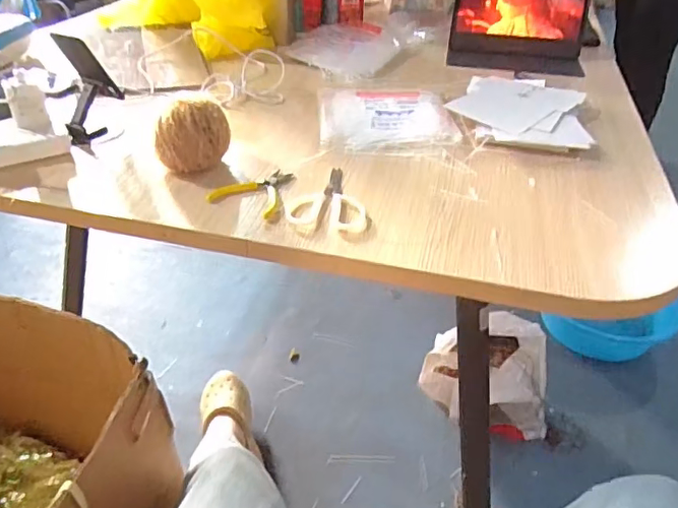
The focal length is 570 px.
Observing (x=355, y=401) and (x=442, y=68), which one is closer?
(x=442, y=68)

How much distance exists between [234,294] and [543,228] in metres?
1.163

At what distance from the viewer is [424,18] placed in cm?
143.2

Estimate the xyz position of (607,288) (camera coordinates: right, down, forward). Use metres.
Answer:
(0.271, 0.035, 0.582)

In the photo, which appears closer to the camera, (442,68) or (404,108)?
(404,108)

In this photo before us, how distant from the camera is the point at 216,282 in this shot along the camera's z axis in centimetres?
175.3

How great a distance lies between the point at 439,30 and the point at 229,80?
1.854 feet

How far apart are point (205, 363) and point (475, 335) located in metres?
0.746

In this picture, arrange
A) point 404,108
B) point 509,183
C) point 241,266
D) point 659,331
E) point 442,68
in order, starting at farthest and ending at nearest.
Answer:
point 241,266 > point 659,331 > point 442,68 > point 404,108 > point 509,183

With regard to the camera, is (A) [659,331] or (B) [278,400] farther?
(A) [659,331]

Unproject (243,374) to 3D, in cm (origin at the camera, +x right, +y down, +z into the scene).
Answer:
(-23.8, 30.0, 142.0)

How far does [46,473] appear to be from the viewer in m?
1.039

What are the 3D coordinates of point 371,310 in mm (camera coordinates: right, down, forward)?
(89, 155, 1569)

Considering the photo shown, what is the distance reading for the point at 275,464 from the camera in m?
1.214

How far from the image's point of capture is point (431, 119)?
0.873 metres

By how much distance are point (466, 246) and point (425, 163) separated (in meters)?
0.196

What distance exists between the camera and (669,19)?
1.945 meters

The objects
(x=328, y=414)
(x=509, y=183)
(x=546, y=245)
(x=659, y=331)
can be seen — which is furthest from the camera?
(x=659, y=331)

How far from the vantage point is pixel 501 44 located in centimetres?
119.1

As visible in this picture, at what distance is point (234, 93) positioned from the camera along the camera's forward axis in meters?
0.951

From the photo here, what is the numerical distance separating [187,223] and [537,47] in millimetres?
875

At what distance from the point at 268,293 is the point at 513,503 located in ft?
2.774

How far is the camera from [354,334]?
1.513 m
